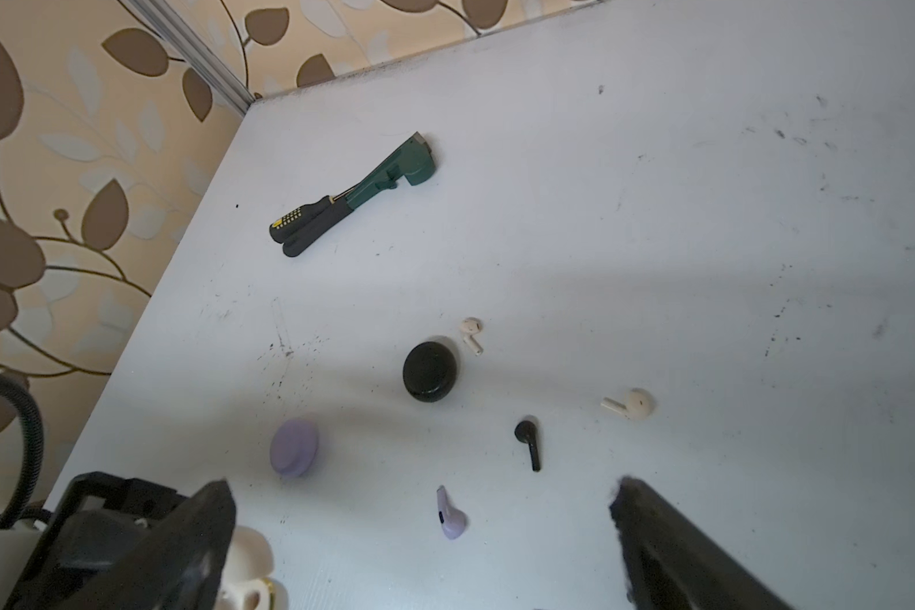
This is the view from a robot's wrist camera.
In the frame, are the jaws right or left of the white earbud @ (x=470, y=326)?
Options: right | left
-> left
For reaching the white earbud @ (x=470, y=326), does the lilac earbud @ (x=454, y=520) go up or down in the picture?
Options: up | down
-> up
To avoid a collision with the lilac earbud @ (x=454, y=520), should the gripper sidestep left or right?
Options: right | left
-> left
